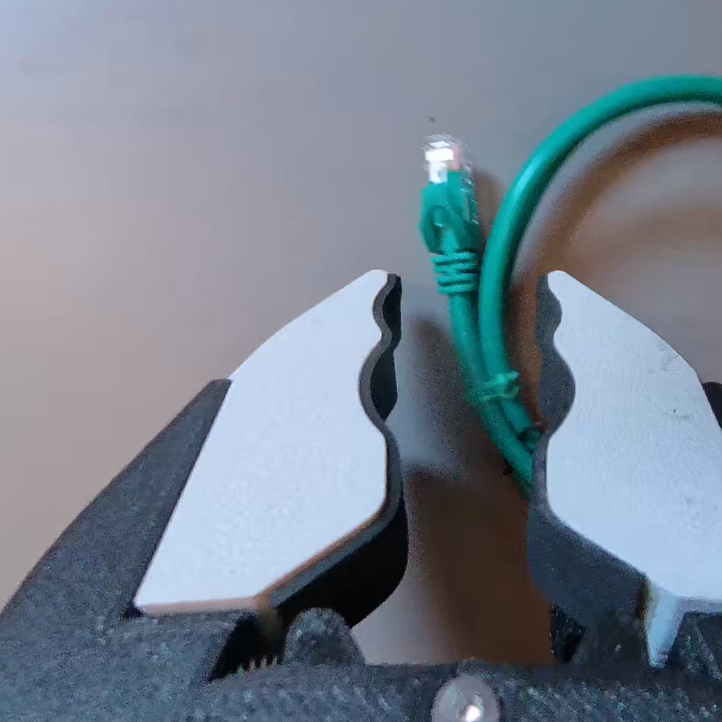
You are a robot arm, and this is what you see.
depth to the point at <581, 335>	98 mm
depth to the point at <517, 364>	156 mm
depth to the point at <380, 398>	102 mm
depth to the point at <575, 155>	151 mm
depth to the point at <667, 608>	59 mm
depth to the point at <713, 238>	153 mm
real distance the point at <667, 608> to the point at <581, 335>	50 mm
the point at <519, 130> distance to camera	150 mm
